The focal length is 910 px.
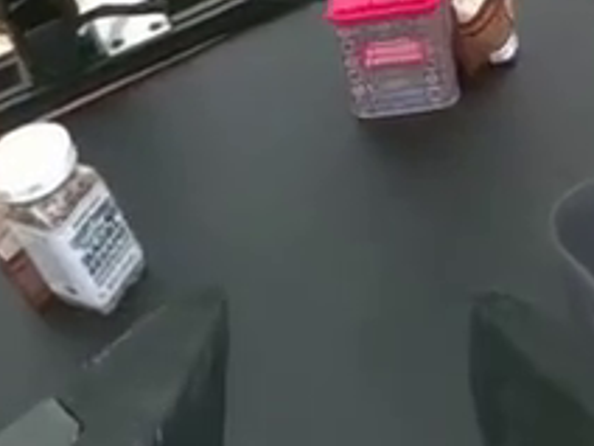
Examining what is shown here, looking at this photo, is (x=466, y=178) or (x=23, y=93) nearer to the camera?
(x=466, y=178)

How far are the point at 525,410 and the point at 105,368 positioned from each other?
0.134 feet

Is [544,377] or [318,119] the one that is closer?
[544,377]

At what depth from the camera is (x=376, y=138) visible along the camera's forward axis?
557 mm

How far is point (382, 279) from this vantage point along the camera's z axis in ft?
1.594

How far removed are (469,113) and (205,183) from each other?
0.168 meters

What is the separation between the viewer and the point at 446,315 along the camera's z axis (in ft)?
1.515

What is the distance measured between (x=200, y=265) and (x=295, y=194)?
0.071m

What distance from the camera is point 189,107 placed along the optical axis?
24.51 inches

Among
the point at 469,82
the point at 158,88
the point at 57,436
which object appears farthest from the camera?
the point at 158,88

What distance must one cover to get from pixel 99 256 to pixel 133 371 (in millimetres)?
418

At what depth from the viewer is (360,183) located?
53.5 cm

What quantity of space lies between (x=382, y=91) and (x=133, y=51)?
0.203 m

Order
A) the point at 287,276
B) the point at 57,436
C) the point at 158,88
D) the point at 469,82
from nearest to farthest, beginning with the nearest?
the point at 57,436, the point at 287,276, the point at 469,82, the point at 158,88

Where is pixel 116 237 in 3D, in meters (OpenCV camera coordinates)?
(-0.099, 0.007, 0.496)

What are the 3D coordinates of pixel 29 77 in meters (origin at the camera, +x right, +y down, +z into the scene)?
(-0.194, -0.106, 0.647)

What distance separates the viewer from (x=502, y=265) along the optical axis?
47.3cm

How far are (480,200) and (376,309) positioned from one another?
3.51 inches

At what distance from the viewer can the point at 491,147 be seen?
531 millimetres

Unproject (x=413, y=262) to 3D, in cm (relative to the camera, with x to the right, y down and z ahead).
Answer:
(6.1, 2.0, 48.8)

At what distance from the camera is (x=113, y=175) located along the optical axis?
593 mm

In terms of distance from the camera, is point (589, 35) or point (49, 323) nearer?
point (49, 323)

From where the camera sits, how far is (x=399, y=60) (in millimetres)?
534
